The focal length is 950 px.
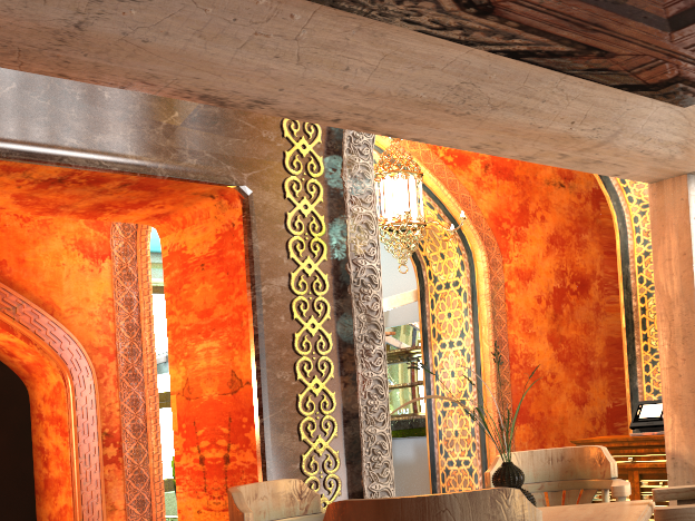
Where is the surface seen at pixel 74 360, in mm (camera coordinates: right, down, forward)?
(-2063, 814, 8238)

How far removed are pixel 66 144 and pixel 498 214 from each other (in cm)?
649

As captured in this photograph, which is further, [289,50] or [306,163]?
[306,163]

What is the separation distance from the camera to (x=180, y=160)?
18.0 feet

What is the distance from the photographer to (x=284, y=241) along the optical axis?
5.71 meters

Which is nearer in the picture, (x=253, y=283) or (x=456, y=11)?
(x=456, y=11)

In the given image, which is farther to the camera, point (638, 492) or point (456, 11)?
point (638, 492)

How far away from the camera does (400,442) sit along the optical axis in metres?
12.8

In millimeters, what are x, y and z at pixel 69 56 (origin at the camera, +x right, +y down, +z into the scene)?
(-741, -546, 3029)

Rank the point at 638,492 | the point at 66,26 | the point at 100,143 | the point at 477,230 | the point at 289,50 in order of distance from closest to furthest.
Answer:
the point at 66,26 → the point at 289,50 → the point at 100,143 → the point at 638,492 → the point at 477,230

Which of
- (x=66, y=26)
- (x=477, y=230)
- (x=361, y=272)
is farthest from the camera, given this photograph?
(x=477, y=230)

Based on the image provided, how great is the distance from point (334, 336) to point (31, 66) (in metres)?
2.94

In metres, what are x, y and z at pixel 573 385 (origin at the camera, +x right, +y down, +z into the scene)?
(2.65, 1.48, 11.19)

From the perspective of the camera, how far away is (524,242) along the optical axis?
11117mm

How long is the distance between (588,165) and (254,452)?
2471 mm

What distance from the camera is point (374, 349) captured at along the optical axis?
19.0ft

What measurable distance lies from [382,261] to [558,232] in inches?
108

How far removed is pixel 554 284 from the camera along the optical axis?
444 inches

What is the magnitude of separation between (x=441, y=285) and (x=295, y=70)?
820cm

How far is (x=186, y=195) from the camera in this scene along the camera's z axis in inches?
228

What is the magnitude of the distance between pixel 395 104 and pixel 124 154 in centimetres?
226

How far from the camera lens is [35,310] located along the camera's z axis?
26.8 feet

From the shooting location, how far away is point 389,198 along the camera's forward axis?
8906mm
